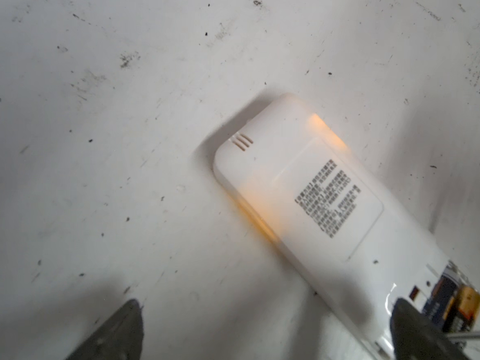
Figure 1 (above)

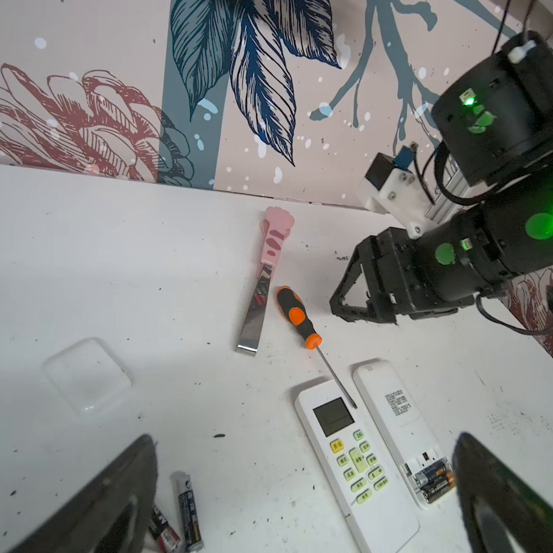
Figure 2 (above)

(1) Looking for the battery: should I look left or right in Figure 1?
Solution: Right.
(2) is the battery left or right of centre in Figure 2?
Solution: Left.
